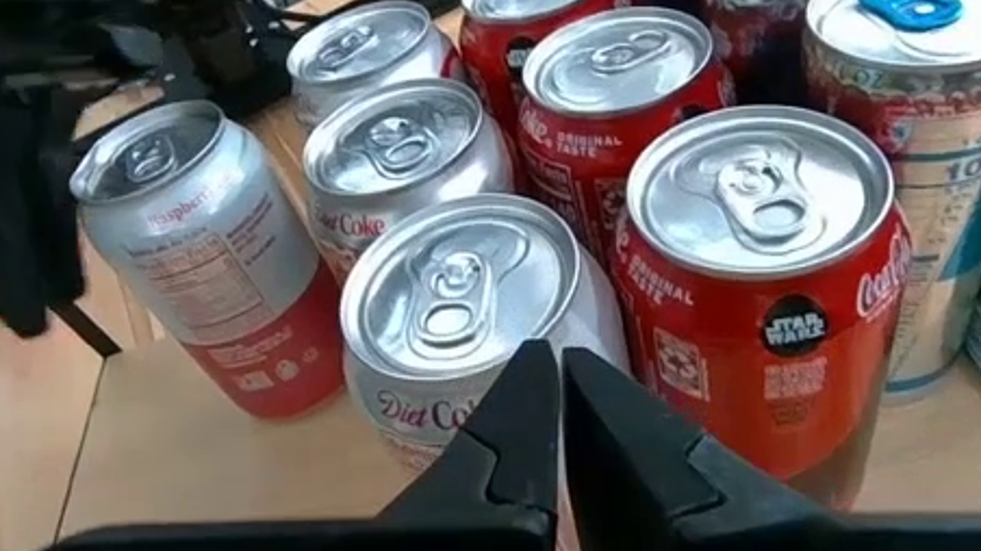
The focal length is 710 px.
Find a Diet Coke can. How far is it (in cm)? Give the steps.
Position in the image: (476, 280)
Edges: (347, 377), (588, 257)
Span in pixels = sqrt((588 - 347)^2 + (377 - 257)^2) = 269 px
True span: about 5.7 cm
Depth = focal length * true span / span in pixels = 710 * 5.7 / 269 = 15.0 cm
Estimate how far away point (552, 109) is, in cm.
19.3
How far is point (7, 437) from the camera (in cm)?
39.4
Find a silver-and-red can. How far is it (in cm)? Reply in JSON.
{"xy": [626, 74], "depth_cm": 19.3}
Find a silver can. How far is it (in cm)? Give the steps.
Position in the image: (374, 46)
Edges: (294, 80), (440, 33)
Span in pixels = sqrt((440 - 294)^2 + (80 - 33)^2) = 153 px
True span: about 5.4 cm
Depth = focal length * true span / span in pixels = 710 * 5.4 / 153 = 25.1 cm
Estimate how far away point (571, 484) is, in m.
0.093
